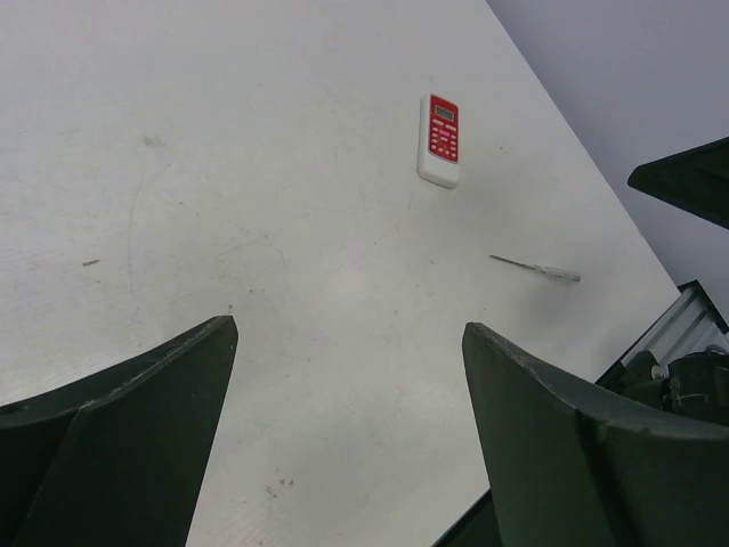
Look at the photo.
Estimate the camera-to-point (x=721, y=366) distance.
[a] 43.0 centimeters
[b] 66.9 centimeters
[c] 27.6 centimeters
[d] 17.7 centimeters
[a]
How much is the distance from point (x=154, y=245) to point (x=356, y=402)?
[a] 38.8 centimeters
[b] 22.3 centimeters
[b]
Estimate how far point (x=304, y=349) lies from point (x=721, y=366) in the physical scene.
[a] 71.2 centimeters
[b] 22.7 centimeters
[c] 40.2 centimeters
[c]
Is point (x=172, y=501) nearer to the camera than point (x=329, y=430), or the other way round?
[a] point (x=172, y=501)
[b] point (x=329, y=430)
[a]
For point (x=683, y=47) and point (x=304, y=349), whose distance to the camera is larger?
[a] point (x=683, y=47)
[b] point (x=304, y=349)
[a]
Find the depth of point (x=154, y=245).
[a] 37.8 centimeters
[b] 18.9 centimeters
[a]
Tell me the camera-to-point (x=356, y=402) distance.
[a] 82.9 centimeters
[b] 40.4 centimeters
[b]
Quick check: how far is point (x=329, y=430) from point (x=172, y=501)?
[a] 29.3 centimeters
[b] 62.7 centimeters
[a]
